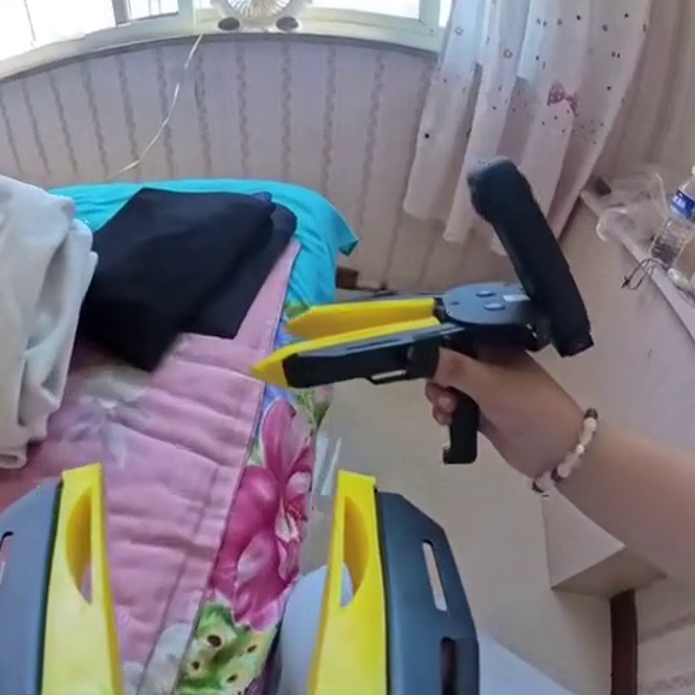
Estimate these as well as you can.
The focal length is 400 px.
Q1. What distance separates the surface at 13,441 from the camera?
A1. 269 mm from the camera.

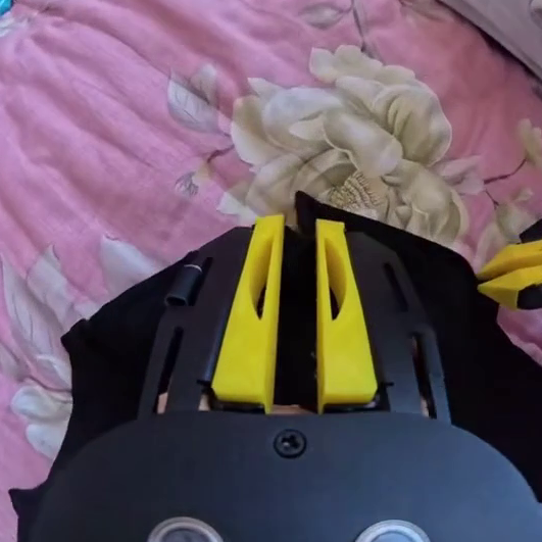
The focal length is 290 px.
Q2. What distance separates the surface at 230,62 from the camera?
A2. 174 mm from the camera.

